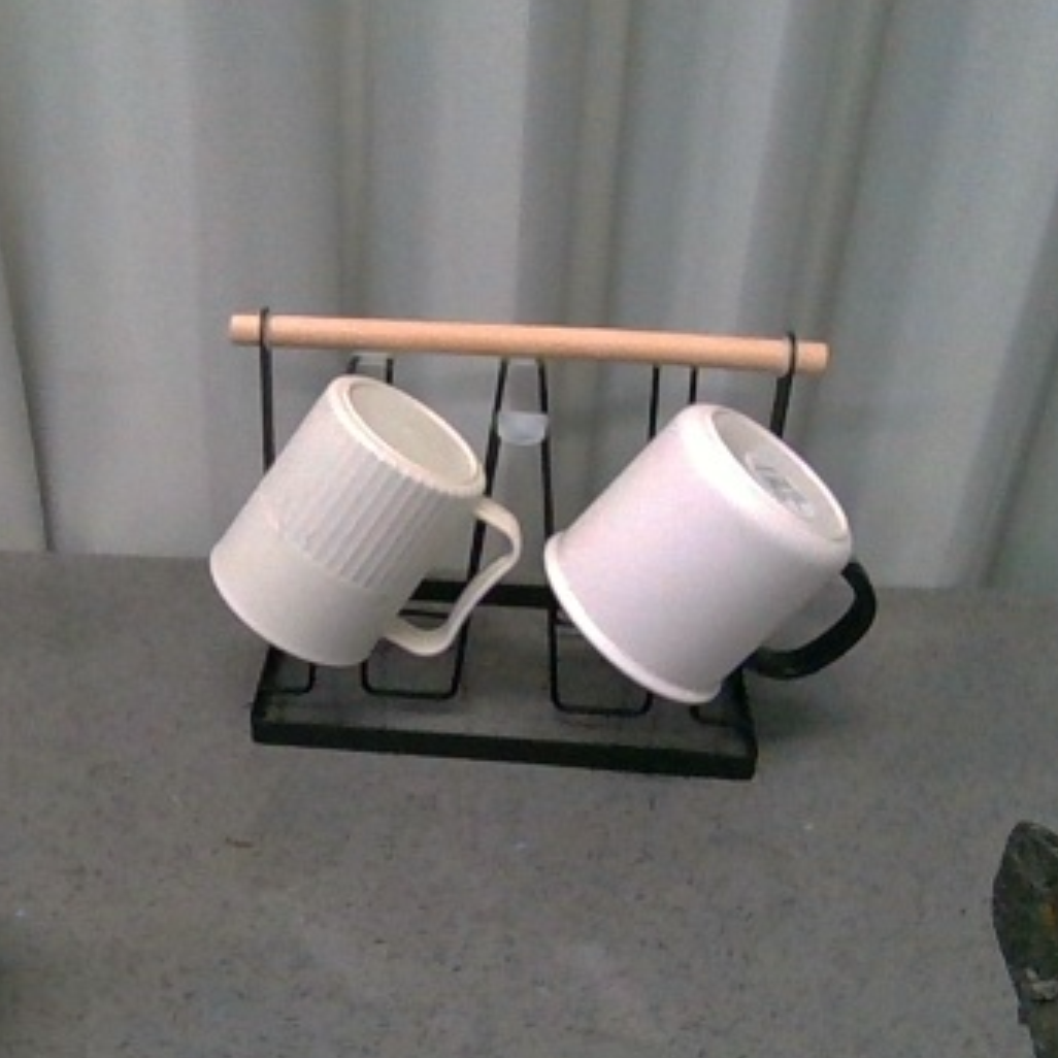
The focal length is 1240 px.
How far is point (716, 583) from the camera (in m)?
0.460
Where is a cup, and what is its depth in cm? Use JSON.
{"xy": [372, 484], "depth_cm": 47.0}
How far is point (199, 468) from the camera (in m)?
0.678
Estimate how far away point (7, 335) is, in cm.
64.8
